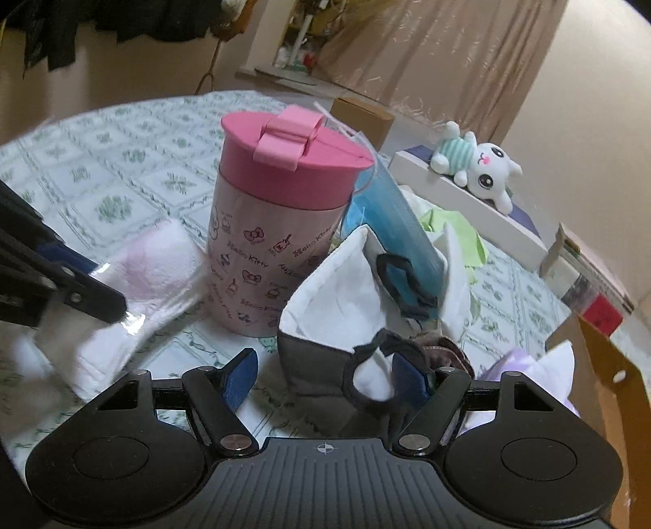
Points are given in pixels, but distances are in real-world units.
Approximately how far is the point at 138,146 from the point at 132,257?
313mm

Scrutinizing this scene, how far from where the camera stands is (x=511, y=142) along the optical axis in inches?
42.72

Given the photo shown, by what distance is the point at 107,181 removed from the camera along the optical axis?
0.273 metres

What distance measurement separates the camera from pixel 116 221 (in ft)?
0.778

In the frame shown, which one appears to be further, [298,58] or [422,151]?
[298,58]

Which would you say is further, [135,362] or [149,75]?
[149,75]

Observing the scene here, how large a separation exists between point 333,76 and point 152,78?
1395 millimetres

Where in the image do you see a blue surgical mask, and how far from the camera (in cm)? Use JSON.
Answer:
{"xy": [391, 228], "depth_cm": 23.0}

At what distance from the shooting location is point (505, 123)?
49.76 inches

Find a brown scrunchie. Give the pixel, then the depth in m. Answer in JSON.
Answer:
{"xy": [435, 346], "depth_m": 0.201}

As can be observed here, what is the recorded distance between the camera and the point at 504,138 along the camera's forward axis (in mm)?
1097

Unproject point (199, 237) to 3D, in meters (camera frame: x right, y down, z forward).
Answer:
(-0.116, -0.041, 0.264)

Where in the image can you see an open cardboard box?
[606, 366]

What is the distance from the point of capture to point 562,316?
0.423m

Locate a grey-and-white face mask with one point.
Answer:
[326, 326]

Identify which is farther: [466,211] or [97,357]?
[466,211]

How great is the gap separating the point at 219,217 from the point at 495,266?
1.462 feet

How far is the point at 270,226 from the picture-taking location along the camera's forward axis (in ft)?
0.520

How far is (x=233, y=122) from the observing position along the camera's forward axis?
0.149 meters

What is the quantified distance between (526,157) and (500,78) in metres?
0.845

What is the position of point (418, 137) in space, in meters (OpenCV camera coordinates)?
(0.398, -0.614, 1.157)
